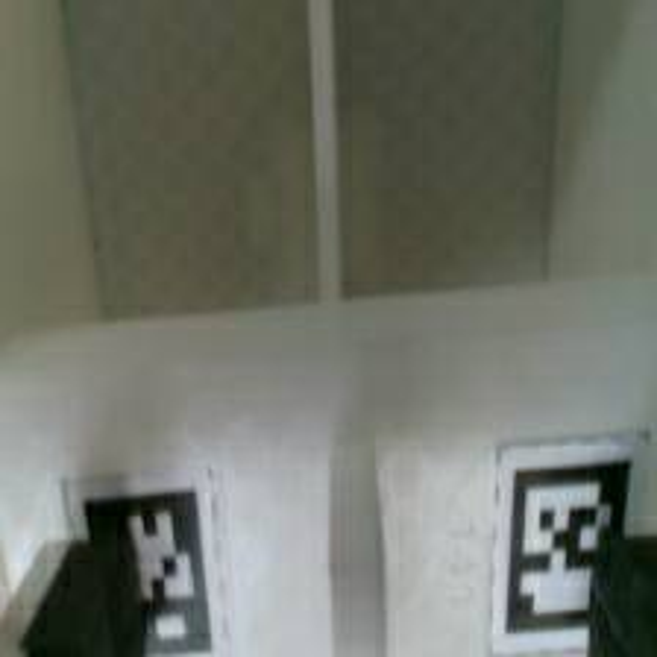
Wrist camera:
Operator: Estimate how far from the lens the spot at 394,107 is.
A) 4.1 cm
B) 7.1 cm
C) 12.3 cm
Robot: C
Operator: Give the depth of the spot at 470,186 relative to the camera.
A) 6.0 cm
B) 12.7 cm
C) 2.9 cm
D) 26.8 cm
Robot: B
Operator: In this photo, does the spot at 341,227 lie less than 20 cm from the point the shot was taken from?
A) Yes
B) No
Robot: A
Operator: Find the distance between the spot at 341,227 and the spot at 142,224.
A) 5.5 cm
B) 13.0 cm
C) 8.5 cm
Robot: A
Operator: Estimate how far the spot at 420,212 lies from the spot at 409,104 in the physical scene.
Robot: 1.7 cm
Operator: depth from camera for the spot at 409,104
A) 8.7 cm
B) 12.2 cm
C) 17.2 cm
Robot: B
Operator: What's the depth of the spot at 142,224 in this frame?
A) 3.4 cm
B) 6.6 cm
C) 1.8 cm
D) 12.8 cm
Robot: D
